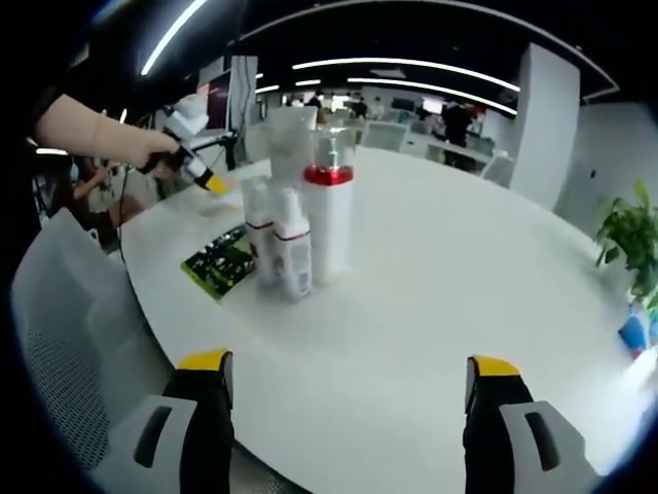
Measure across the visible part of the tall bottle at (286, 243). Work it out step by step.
Physical size ≈ 3.1 cm
Opposite edges: (274, 244), (309, 243)
Size in pixels = √((309 − 274)² + (244 − 243)²) = 35 px
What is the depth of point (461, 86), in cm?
299.9
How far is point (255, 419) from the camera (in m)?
0.124
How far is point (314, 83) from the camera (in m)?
3.638
